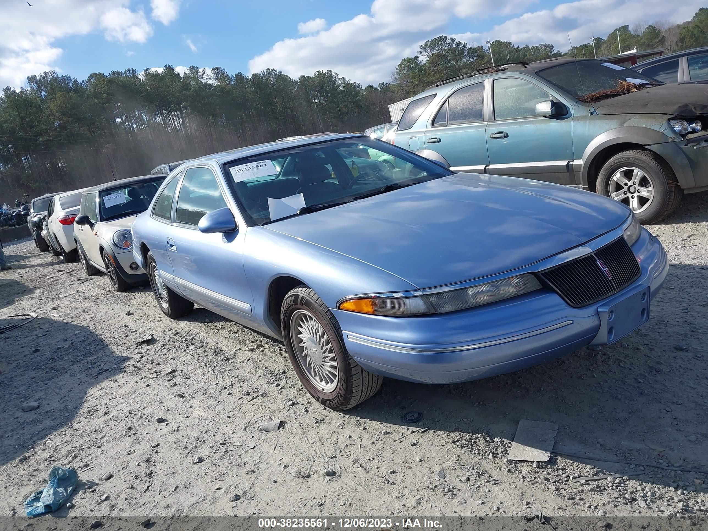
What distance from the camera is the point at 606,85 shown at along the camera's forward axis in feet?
20.6

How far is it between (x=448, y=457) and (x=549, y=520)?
0.62 m

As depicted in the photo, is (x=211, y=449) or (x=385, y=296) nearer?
(x=385, y=296)

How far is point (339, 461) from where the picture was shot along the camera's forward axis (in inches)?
111

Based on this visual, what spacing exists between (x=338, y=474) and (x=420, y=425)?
0.56m

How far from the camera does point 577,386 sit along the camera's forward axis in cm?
310

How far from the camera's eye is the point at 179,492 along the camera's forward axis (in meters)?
2.79

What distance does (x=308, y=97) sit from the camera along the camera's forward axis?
7681cm

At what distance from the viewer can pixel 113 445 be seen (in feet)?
11.1

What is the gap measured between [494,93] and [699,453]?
5.32 meters

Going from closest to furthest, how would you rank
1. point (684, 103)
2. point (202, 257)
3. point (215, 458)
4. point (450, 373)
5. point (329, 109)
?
1. point (450, 373)
2. point (215, 458)
3. point (202, 257)
4. point (684, 103)
5. point (329, 109)

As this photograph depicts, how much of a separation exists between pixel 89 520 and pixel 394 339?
175cm

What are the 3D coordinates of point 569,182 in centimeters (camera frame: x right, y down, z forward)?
(243, -93, 620)

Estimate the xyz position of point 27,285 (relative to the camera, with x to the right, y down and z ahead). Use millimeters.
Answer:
(-5929, 372, 10008)

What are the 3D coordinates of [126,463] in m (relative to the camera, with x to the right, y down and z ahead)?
(-1.30, 1.13, 3.15)

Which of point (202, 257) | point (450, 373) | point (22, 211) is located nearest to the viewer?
point (450, 373)

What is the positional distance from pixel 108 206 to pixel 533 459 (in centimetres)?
740

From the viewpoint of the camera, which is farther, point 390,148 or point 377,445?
point 390,148

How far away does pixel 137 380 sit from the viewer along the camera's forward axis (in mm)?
4332

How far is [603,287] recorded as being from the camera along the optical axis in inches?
106

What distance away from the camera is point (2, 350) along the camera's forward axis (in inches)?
231

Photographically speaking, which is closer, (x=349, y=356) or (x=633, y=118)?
(x=349, y=356)

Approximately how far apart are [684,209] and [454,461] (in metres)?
5.00
